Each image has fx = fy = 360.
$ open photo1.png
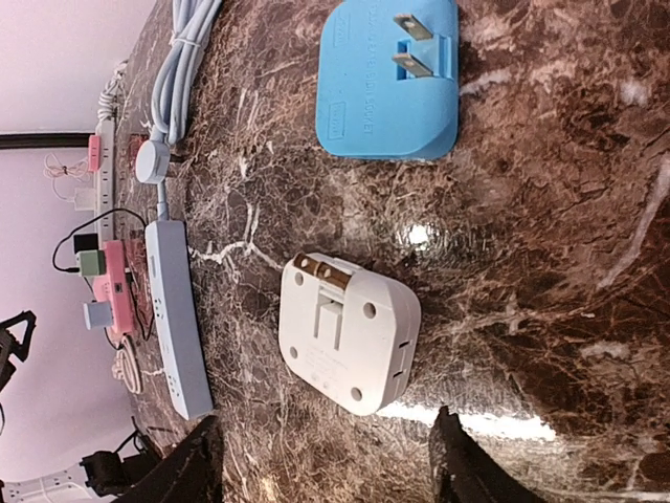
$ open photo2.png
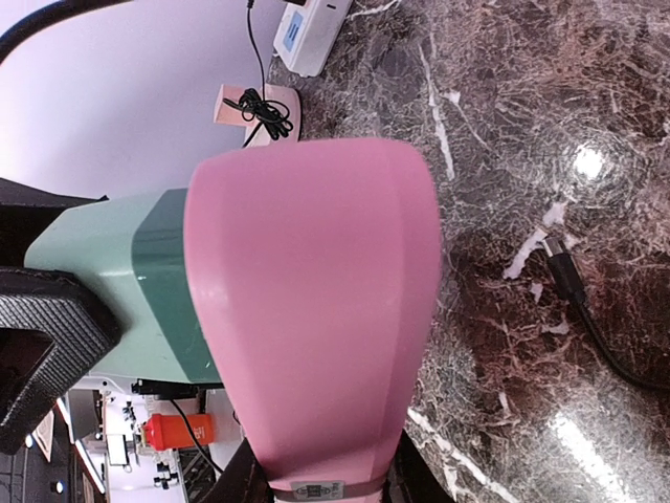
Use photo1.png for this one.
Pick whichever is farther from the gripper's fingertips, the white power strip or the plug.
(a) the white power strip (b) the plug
a
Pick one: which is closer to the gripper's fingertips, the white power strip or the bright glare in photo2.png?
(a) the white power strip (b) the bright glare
b
